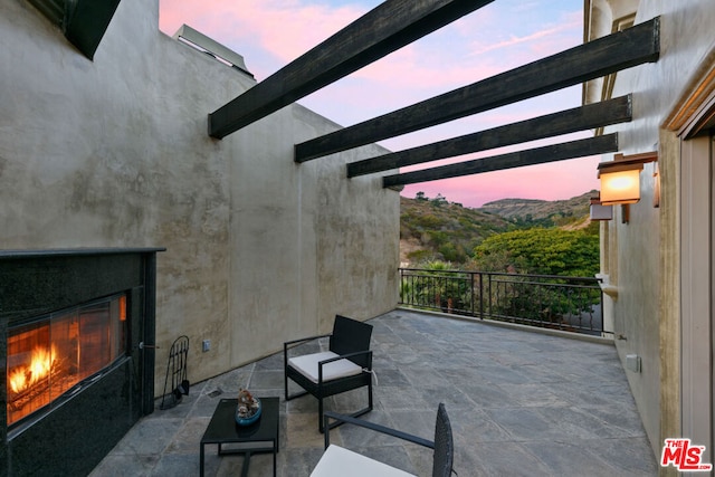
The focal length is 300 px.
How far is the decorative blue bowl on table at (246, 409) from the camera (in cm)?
199.2
